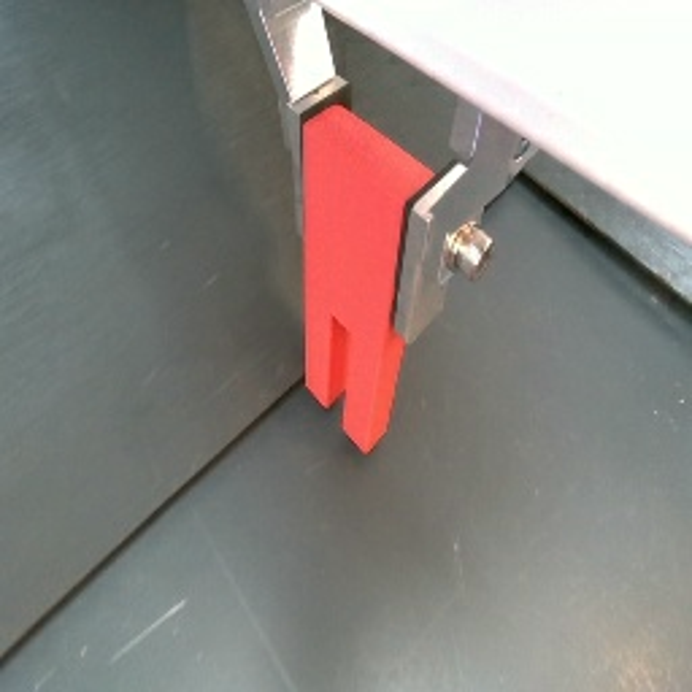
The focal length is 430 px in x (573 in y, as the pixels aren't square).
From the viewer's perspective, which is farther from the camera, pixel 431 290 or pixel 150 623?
pixel 150 623

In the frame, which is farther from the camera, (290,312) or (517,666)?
(290,312)

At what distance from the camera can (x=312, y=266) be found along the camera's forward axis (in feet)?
0.511

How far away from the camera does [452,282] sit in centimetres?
24.4

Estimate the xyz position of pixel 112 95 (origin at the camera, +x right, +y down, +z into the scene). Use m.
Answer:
(-0.082, -0.069, 0.152)

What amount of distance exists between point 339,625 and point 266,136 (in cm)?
15.5

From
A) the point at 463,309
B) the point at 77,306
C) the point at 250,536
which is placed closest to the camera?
the point at 77,306

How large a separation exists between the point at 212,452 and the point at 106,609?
0.059 meters

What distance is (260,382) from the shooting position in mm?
191

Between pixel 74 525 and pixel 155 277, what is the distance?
0.251ft

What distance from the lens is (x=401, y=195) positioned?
0.372 ft

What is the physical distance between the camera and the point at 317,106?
0.129m

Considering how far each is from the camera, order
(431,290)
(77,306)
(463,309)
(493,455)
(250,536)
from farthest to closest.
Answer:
(463,309) → (493,455) → (250,536) → (77,306) → (431,290)

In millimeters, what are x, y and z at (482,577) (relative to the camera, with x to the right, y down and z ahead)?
(60, 71, 175)

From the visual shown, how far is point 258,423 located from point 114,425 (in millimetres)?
62

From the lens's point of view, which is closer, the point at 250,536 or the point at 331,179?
the point at 331,179

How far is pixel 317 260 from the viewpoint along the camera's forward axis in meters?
0.152

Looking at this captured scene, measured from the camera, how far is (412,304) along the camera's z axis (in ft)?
0.410

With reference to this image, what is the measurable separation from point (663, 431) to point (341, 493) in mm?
162

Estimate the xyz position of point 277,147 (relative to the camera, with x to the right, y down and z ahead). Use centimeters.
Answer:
(-2.7, -6.7, 18.7)

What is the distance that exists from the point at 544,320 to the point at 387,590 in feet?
0.470

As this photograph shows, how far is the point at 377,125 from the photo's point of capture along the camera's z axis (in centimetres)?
21.2

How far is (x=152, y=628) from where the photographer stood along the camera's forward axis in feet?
0.530
